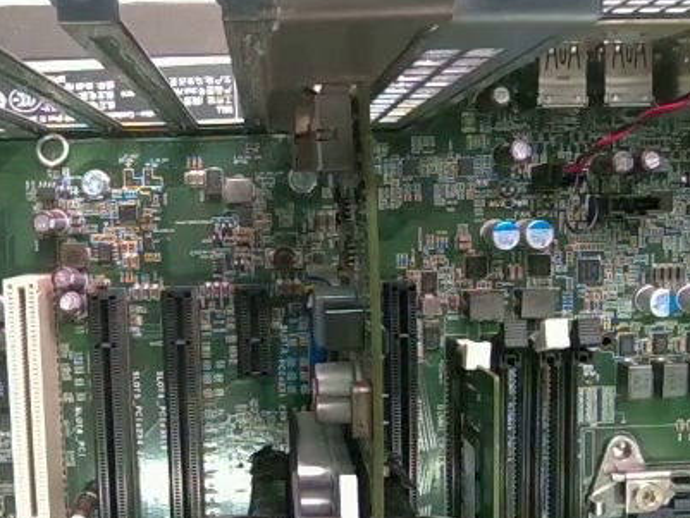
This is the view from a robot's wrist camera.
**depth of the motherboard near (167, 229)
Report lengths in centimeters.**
The depth is 18.8 cm.

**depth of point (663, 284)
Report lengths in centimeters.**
The depth is 20.6 cm.

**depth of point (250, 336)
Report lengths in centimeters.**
The depth is 18.9 cm.

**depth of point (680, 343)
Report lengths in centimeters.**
The depth is 20.7 cm.

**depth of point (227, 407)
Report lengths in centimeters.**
The depth is 19.3 cm.

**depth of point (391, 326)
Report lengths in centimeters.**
The depth is 19.2 cm.

